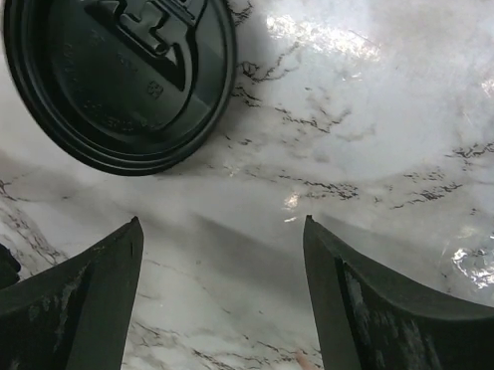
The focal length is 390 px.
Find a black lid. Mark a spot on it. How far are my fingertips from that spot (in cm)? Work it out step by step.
Where the fingertips would meet: pixel (221, 233), depth ≈ 14.9 cm
Black lid: pixel (119, 30), depth ≈ 15.3 cm
Forward = object depth − fingertip depth = 15.3 − 14.9 = 0.4 cm
Right of the fingertips ≈ -4.1 cm
Down from the fingertips ≈ -8.0 cm
Distance = √(forward² + right² + down²) = √(0.4² + (-4.1)² + (-8.0)²) = 9.0 cm
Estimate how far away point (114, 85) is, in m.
0.160
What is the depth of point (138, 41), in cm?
15.3
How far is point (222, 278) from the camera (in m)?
0.180
